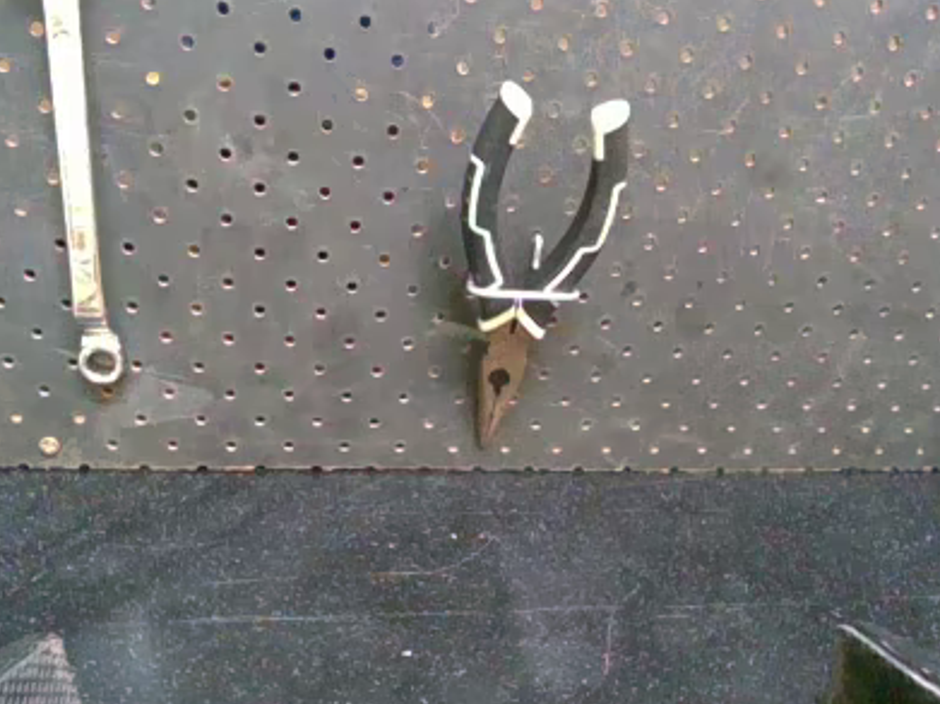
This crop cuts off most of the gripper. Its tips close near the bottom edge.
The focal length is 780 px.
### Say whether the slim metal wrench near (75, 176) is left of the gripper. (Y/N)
Y

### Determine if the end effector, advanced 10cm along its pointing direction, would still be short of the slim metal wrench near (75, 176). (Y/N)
Y

